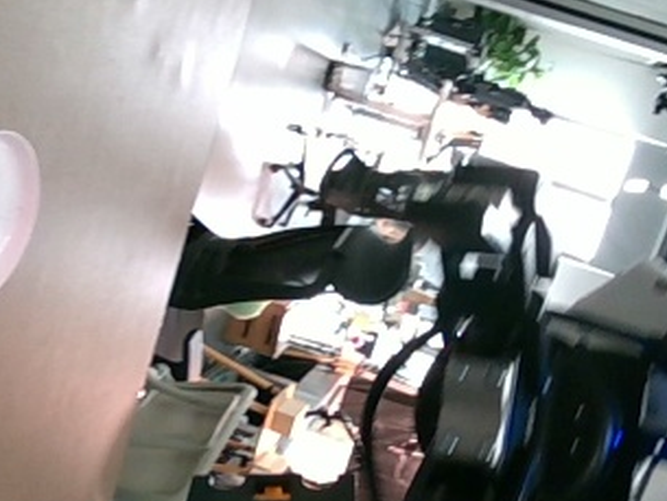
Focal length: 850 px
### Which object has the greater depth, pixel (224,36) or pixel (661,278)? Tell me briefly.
Of pixel (224,36) and pixel (661,278), the more remote from the camera is pixel (224,36).

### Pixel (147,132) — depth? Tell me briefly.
In camera coordinates, pixel (147,132) has a depth of 125.2 centimetres.

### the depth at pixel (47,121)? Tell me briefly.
From the lens, pixel (47,121) is about 97.0 centimetres away.

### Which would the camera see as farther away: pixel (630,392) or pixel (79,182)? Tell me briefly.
Of pixel (630,392) and pixel (79,182), the one sitting further away is pixel (79,182).

